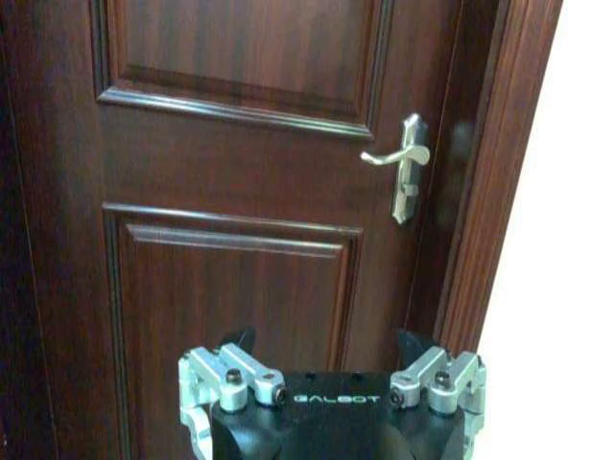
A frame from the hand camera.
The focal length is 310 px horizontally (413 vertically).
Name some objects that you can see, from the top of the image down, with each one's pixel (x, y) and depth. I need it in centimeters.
silver door handle: [412, 150]; 50.8 cm
brown wooden door: [194, 173]; 51.5 cm

